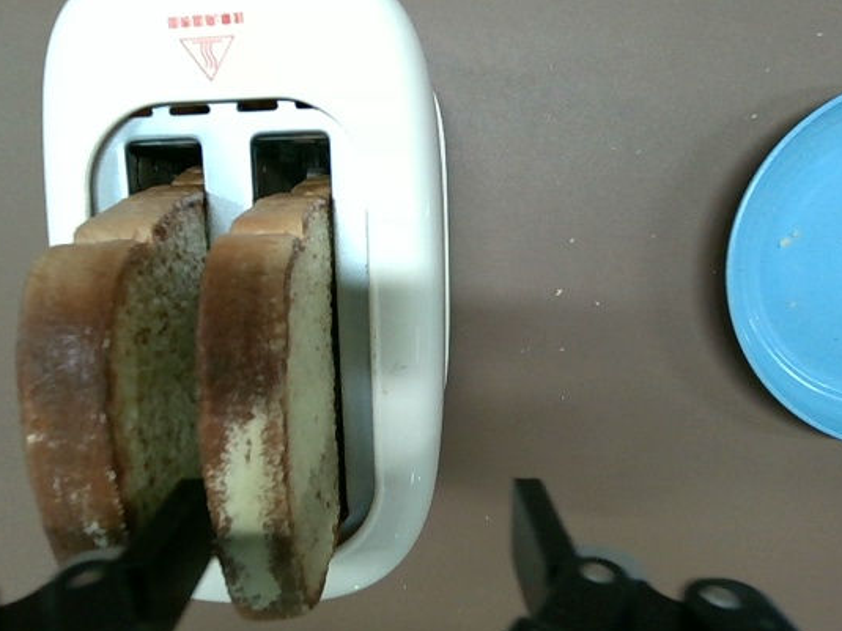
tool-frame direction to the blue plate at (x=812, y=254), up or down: Up.
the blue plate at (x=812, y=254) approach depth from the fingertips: 172 millimeters.
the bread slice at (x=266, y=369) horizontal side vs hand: Left.
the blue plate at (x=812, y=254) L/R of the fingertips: Right.
